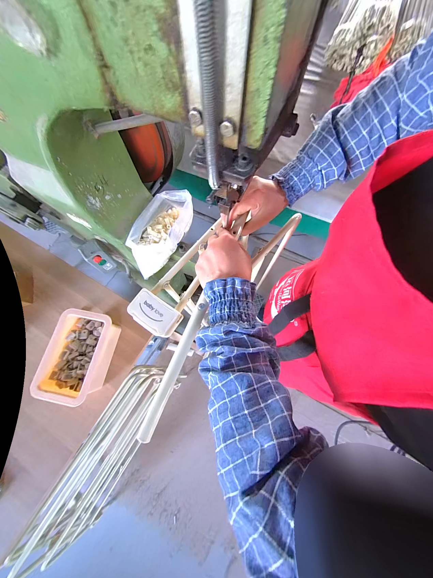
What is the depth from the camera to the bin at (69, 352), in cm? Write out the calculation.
Opposite edges: (97, 313), (58, 404)
Actual size across the view ≈ 26.2 cm
Size in pixels = √((97 - 58)² + (404 - 313)²) = 99 px
Focal length ≈ 200 px
Depth = focal length × actual size / size in pixels = 200 × 26.2 / 99 = 52.9 cm
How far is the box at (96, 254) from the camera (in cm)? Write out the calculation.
Opposite edges: (82, 243), (109, 272)
Actual size across the view ≈ 10.5 cm
Size in pixels = √((109 - 82)² + (272 - 243)²) = 40 px
Depth = focal length × actual size / size in pixels = 200 × 10.5 / 40 = 52.5 cm
